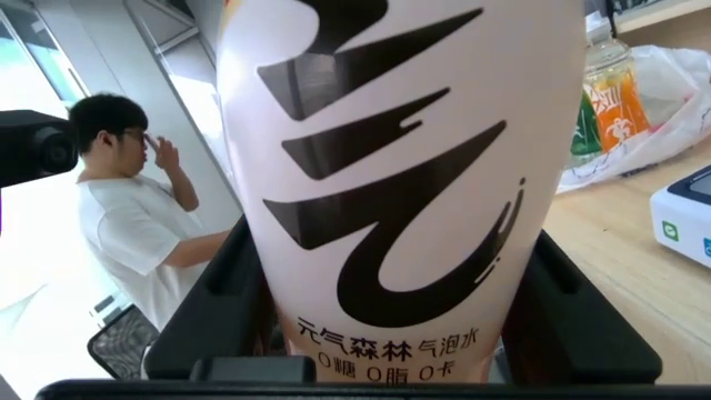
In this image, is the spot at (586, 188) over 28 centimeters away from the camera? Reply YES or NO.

YES

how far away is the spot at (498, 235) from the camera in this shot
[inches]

about 2.6 inches

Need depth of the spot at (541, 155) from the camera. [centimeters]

about 6.0 centimeters

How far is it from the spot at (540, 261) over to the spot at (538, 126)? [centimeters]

about 4.7 centimeters

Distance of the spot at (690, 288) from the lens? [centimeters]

about 30.4 centimeters

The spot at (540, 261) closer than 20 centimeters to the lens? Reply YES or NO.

YES

